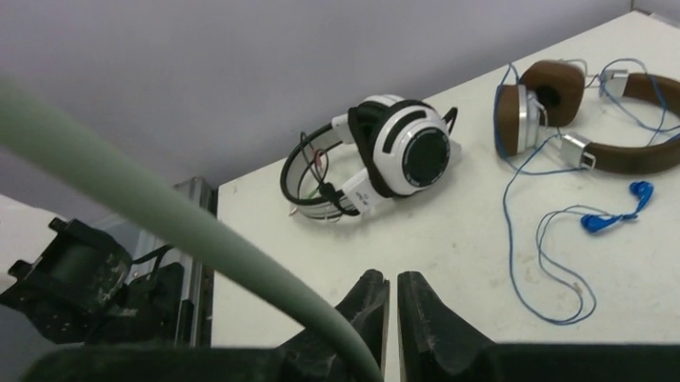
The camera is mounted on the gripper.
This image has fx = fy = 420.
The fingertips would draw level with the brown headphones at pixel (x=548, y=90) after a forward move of 0.347 m.
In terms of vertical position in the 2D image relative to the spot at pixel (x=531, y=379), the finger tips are further up.
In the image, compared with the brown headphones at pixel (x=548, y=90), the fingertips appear lower.
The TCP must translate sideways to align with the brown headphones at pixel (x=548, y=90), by 0.174 m to the right.
